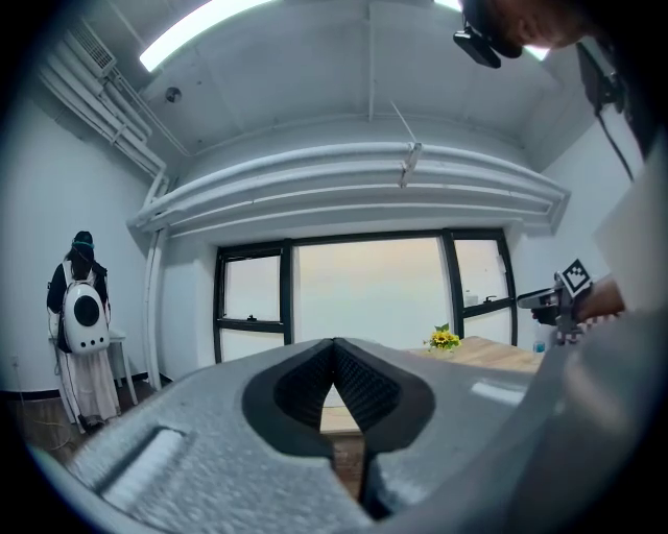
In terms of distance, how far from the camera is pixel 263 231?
4.373ft

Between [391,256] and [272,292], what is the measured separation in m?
1.257

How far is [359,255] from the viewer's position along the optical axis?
1.549m

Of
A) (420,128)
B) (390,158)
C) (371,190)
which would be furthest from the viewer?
(420,128)

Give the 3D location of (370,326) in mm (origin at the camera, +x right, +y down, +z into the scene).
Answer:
(346, 580, 1405)

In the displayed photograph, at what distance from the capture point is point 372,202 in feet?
4.195

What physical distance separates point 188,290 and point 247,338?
81.6 cm

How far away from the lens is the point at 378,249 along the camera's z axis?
1.539 meters

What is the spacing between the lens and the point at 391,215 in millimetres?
1242

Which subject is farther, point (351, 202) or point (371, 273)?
point (371, 273)

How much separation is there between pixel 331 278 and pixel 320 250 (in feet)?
1.019

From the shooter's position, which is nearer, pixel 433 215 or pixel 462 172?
pixel 462 172

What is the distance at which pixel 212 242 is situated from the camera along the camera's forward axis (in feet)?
4.788

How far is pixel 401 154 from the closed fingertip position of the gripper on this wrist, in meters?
1.078

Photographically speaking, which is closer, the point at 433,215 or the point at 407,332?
the point at 433,215

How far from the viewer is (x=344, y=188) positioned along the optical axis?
46.26 inches

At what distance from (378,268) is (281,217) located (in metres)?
1.028

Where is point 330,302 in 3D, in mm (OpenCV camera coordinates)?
(-27, 362, 1488)

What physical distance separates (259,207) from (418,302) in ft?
5.738

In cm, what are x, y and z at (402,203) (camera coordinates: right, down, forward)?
(60.1, -53.7, 125.5)

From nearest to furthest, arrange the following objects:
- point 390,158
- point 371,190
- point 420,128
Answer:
point 390,158 → point 371,190 → point 420,128

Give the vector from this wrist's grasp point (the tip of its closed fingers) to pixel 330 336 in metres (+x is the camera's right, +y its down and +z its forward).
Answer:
(-0.035, 0.626, 1.318)

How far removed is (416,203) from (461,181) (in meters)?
0.423

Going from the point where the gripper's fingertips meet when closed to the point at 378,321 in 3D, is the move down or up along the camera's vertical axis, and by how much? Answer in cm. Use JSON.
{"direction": "down", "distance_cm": 47.9}

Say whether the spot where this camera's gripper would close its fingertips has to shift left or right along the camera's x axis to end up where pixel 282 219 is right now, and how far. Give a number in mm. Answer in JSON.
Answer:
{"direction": "left", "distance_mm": 458}

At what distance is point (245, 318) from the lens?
1524mm

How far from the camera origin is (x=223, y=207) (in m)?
1.163
